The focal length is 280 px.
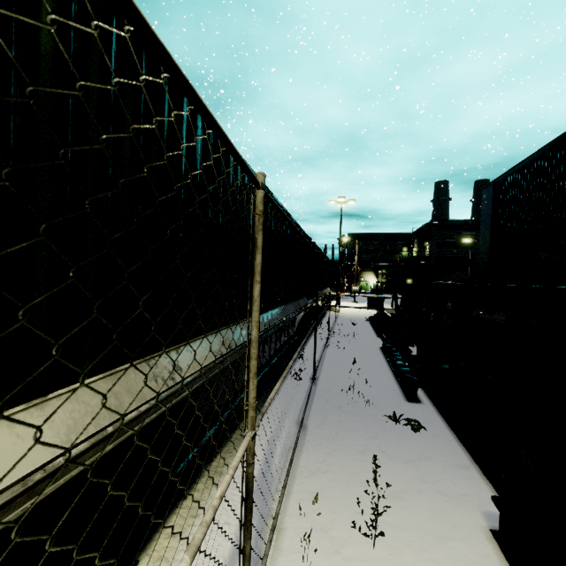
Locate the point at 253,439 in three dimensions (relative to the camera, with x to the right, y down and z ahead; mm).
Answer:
(-192, 1017, 1833)

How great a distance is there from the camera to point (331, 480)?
11.6ft

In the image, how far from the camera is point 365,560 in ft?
8.36

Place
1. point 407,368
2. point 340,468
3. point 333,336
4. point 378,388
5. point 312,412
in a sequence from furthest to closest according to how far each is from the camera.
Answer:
point 333,336, point 407,368, point 378,388, point 312,412, point 340,468

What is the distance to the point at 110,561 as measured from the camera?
66cm

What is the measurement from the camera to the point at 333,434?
4598mm

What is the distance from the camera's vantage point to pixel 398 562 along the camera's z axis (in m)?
2.54

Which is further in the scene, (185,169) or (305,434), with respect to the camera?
(305,434)

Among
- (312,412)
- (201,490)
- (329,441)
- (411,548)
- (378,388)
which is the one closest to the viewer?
(411,548)

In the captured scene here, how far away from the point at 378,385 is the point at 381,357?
8.79ft

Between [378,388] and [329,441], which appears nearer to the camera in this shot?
[329,441]

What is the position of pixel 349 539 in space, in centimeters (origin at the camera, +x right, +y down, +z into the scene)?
(65, 249, 274)

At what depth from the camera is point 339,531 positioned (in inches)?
111

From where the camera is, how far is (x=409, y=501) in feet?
10.6

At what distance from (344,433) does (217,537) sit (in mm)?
2621

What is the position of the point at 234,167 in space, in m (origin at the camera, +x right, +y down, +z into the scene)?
(-0.66, -1.59, 3.90)

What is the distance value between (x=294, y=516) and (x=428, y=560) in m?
1.28

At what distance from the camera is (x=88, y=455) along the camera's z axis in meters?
1.52

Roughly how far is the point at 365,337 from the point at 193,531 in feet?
36.5

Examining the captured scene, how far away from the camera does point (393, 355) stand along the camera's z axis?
832cm

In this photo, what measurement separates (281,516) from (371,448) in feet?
6.04

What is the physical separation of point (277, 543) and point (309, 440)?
1790 mm

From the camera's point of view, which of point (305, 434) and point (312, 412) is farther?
point (312, 412)
